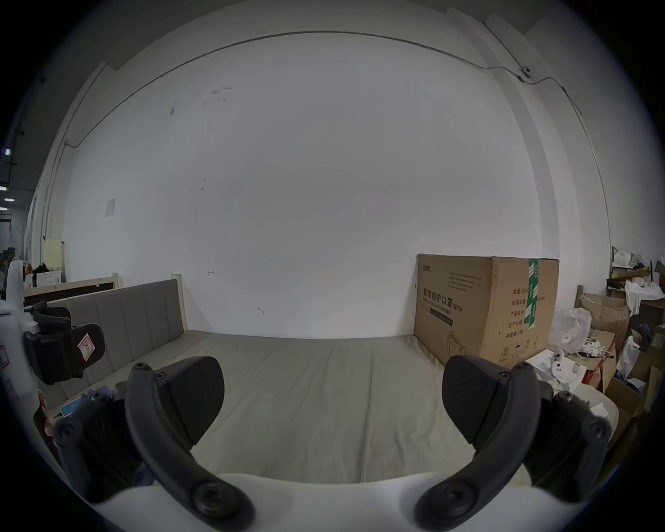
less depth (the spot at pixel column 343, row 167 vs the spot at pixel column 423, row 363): The spot at pixel column 423, row 363
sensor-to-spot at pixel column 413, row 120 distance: 101.7 cm
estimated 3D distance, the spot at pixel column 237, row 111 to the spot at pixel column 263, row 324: 148.3 cm
